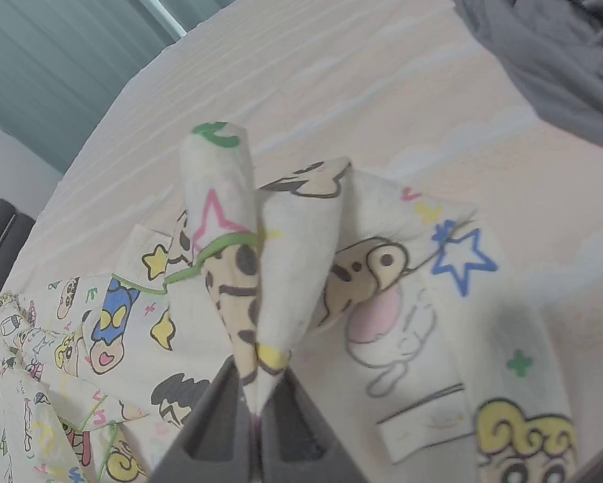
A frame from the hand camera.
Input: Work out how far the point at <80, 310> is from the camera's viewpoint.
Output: 19.1 centimeters
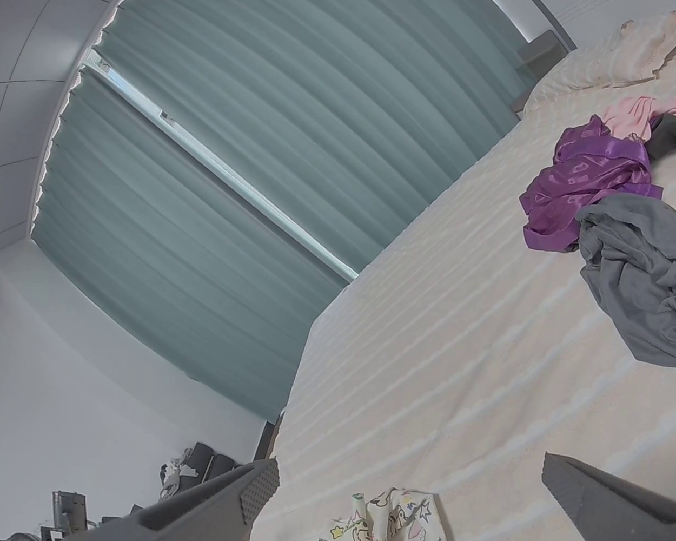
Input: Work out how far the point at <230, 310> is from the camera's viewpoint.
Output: 197.8 centimeters
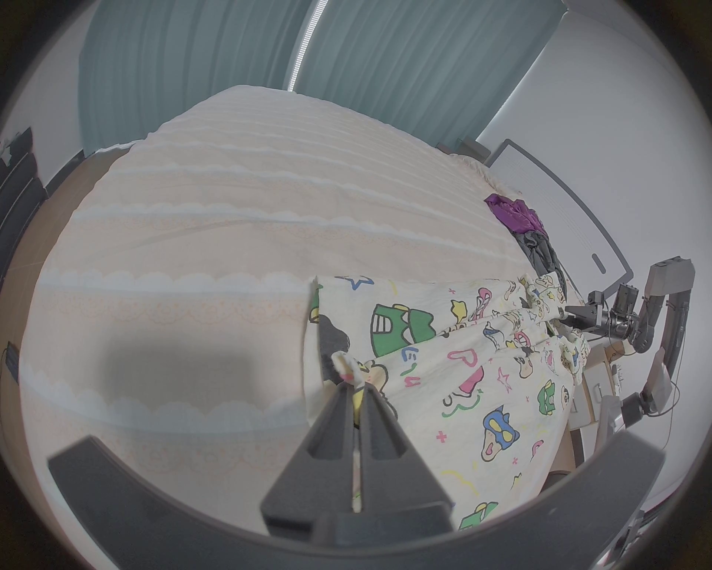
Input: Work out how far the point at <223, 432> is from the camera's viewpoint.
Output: 6.5 centimeters
